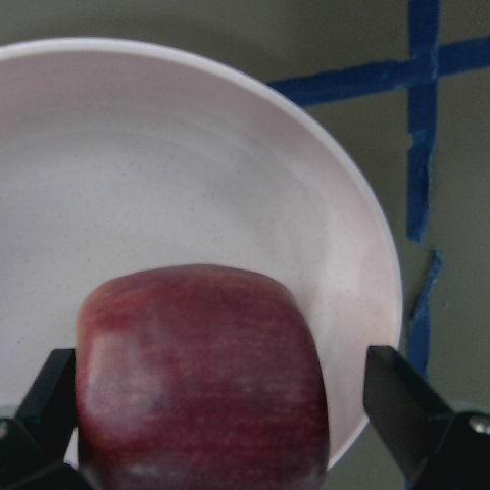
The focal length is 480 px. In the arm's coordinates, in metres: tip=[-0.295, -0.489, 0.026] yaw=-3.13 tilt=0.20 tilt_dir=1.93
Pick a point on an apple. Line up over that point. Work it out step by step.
Apple: at (201, 390)
Where the gripper would land: (220, 359)
Offset right in the image ≈ -0.009 m
Offset up in the image ≈ 0.020 m (measured parallel to the ground, though from here the point appears below the landing spot)
Image right, in the arm's axes = (cos(yaw), sin(yaw)) = (cos(-3.13), sin(-3.13)) = (-1.000, -0.012)
Image up, in the arm's axes = (-sin(yaw), cos(yaw)) = (0.012, -1.000)
Move = offset right × image right + offset up × image up = -0.009 × (-1.000, -0.012) + 0.020 × (0.012, -1.000) = (0.009, -0.020) m
Target = tip + move = (-0.295, -0.489) + (0.009, -0.020) = (-0.286, -0.509) m
Length of the move = √(0.009² + (-0.020)²) = 0.022 m
Lined up before moving (within 0.02 m)? 0.022 ≥ 0.02, so no
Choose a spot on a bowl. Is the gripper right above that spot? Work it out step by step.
Bowl: at (36, 170)
Where the gripper would land: (220, 359)
Offset right in the image ≈ -0.057 m
Offset up in the image ≈ 0.061 m
Image right, in the arm's axes = (cos(yaw), sin(yaw)) = (cos(-3.13), sin(-3.13)) = (-1.000, -0.012)
Image up, in the arm's axes = (-sin(yaw), cos(yaw)) = (0.012, -1.000)
Move = offset right × image right + offset up × image up = -0.057 × (-1.000, -0.012) + 0.061 × (0.012, -1.000) = (0.058, -0.060) m
Target = tip + move = (-0.295, -0.489) + (0.058, -0.060) = (-0.237, -0.549) m
Length of the move = √(0.058² + (-0.060)²) = 0.083 m
Lined up (within 0.02 m)? 0.083 ≥ 0.02, so no
